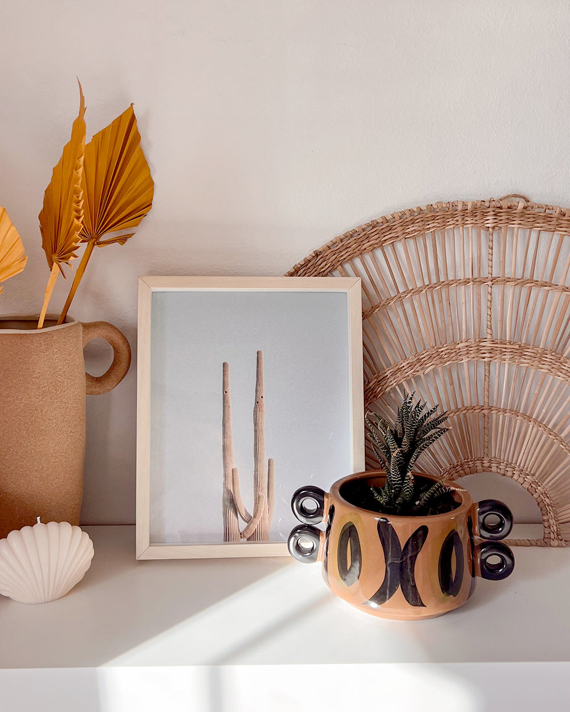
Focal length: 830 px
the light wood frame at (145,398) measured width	26.1 centimetres.
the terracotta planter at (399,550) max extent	19.7 centimetres.
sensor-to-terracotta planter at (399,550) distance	71.3 centimetres.
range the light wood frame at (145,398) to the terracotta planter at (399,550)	30.1 centimetres.
